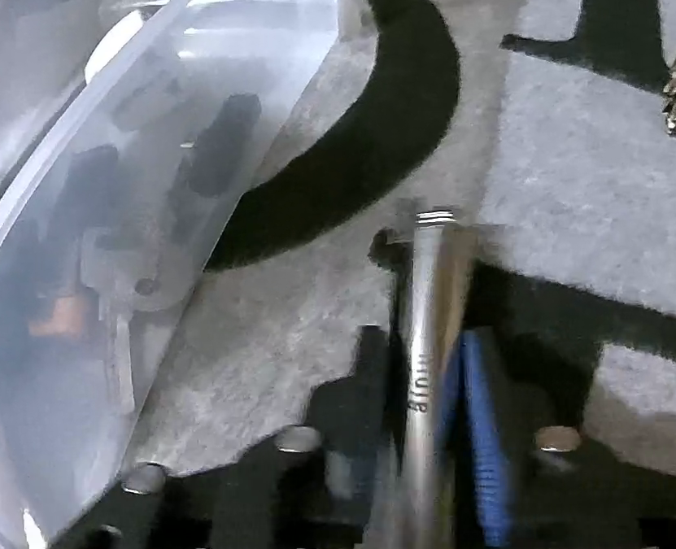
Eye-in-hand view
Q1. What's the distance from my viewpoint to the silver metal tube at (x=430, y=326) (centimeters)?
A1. Approximately 11.4 centimeters.

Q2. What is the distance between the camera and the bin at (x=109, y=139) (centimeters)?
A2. About 9.9 centimeters.

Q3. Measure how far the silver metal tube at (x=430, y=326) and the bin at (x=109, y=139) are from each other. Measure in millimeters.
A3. Best guess: 84 millimeters.

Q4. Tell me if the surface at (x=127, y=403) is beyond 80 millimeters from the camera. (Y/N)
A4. Y

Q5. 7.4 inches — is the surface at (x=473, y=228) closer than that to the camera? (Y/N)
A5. Y

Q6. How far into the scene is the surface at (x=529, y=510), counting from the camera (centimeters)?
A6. 6.4 centimeters.

